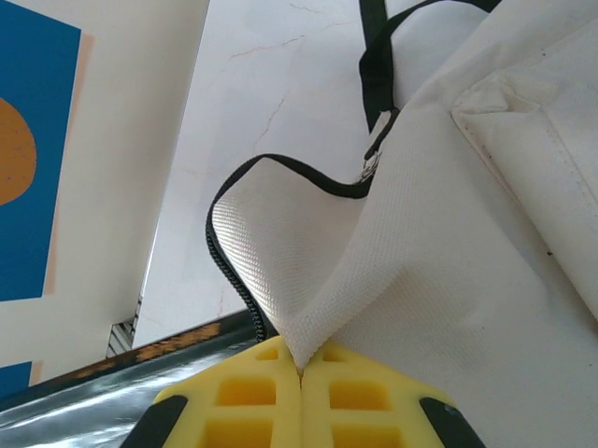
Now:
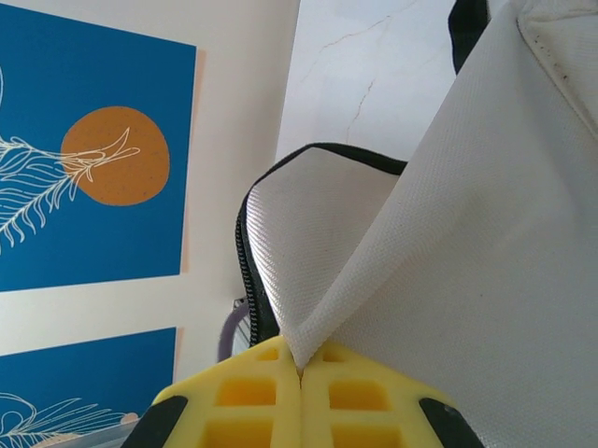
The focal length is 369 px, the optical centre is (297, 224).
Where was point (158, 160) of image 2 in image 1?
[20, 157]
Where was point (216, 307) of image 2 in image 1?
[88, 334]
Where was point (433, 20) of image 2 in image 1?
[345, 48]
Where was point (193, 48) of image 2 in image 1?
[77, 30]
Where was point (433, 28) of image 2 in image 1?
[346, 55]
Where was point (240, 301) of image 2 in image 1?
[120, 325]
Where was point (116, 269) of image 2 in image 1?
out of view
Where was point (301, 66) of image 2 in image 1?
[206, 73]
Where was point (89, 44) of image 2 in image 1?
out of view
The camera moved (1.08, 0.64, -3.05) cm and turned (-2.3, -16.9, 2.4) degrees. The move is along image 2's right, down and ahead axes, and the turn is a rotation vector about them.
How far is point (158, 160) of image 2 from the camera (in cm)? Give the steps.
Match in image 1: (20, 157)
Lens distortion: small
Corrected for the turn = (20, 157) rotated by (2.3, 16.9, -2.4) degrees = (159, 161)
Shift in x = 159 - 158 = 1 px, too small to triangulate
Estimated depth ≈ 61.5 cm
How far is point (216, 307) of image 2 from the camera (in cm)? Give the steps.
Match in image 1: (88, 334)
Lens distortion: small
Corrected for the turn = (88, 334) rotated by (2.3, 16.9, -2.4) degrees = (219, 313)
Shift in y = 313 - 307 = 6 px, too small to triangulate
Estimated depth ≈ 79.2 cm
